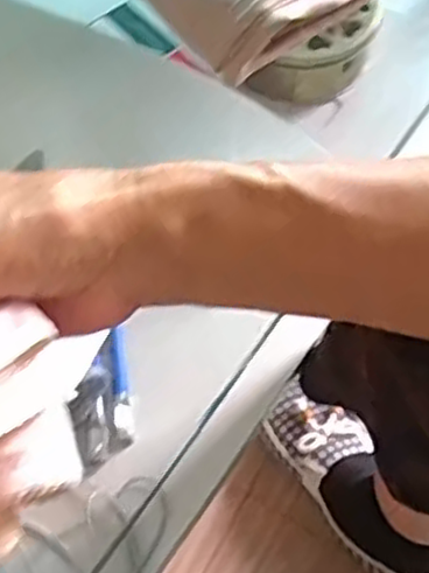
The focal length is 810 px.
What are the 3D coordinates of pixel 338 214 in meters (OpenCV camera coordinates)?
(0.045, -0.026, 0.295)

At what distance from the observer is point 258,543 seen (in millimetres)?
763

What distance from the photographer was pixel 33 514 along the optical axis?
0.505 m

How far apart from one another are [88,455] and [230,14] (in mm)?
283

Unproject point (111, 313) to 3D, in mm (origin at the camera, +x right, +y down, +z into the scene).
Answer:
(-39, 10, 308)

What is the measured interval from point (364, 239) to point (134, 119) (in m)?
0.409

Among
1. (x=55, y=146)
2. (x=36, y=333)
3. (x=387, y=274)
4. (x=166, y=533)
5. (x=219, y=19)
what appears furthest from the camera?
(x=55, y=146)

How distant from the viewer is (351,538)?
70.9 cm

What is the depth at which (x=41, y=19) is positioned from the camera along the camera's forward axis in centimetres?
68.1

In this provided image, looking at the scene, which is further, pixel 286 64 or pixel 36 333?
pixel 286 64

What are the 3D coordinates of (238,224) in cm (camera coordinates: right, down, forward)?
(0.9, -2.2, 29.2)

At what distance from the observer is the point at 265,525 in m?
0.767

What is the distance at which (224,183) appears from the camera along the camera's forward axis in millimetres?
285

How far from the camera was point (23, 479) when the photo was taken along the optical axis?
10.78 inches

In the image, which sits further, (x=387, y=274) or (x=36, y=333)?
(x=387, y=274)

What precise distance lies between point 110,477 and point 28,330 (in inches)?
10.40

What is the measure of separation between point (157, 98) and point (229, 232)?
402 millimetres

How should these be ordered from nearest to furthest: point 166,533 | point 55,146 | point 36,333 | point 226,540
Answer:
point 36,333 < point 166,533 < point 55,146 < point 226,540

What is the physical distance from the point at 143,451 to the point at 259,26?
0.272 metres

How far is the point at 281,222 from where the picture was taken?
294 mm

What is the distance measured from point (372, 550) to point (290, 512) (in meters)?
0.094

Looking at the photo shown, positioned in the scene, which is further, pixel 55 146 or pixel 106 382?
pixel 55 146

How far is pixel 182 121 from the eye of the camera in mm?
668
